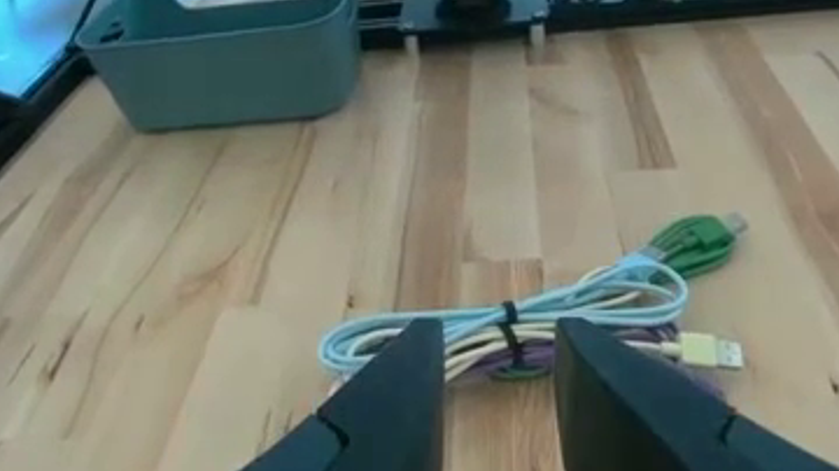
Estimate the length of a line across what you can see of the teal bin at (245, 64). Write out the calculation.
True size ≈ 20.2 cm
Edges: (91, 62), (358, 36)
Size in pixels = √((358 - 91)² + (62 - 36)²) = 268 px
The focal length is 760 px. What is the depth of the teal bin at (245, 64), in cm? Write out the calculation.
Distance from the camera = focal length × true size / size in pixels = 760 × 20.2 / 268 = 57.3 cm
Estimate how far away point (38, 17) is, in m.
3.704
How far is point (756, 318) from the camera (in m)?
0.369
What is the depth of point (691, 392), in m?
0.081
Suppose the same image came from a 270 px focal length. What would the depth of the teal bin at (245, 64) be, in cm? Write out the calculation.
Distance from the camera = focal length × true size / size in pixels = 270 × 20.2 / 268 = 20.4 cm
